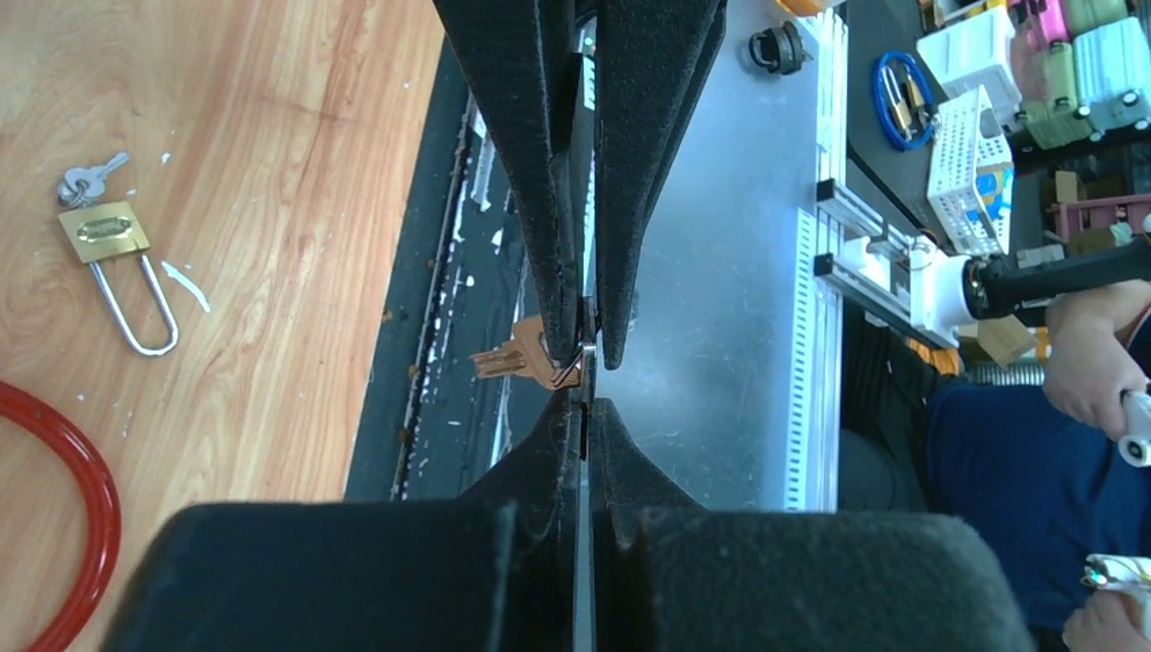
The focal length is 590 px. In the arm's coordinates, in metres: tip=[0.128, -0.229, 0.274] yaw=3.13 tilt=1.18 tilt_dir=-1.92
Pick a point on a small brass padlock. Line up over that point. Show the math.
Small brass padlock: pixel (102, 227)
Going straight down, the gripper lands at: (308, 421)
Offset right in the image ≈ -0.111 m
Offset up in the image ≈ 0.092 m
Image right, in the arm's axes = (cos(yaw), sin(yaw)) = (cos(3.13), sin(3.13)) = (-1.000, 0.012)
Image up, in the arm's axes = (-sin(yaw), cos(yaw)) = (-0.012, -1.000)
Move = offset right · image right + offset up · image up = -0.111 · (-1.000, 0.012) + 0.092 · (-0.012, -1.000) = (0.110, -0.093) m
Goal = tip + move = (0.128, -0.229) + (0.110, -0.093) = (0.238, -0.322) m
Distance to move = √(0.110² + (-0.093)²) = 0.144 m
Lined up before moving (within 0.02 m)? 0.144 ≥ 0.02, so no
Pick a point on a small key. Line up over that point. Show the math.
Small key: pixel (82, 186)
Going straight down, the gripper lands at: (308, 421)
Offset right in the image ≈ -0.122 m
Offset up in the image ≈ 0.112 m
Image right, in the arm's axes = (cos(yaw), sin(yaw)) = (cos(3.13), sin(3.13)) = (-1.000, 0.012)
Image up, in the arm's axes = (-sin(yaw), cos(yaw)) = (-0.012, -1.000)
Move = offset right · image right + offset up · image up = -0.122 · (-1.000, 0.012) + 0.112 · (-0.012, -1.000) = (0.121, -0.113) m
Goal = tip + move = (0.128, -0.229) + (0.121, -0.113) = (0.249, -0.342) m
Distance to move = √(0.121² + (-0.113)²) = 0.166 m
Lined up before moving (within 0.02 m)? 0.166 ≥ 0.02, so no
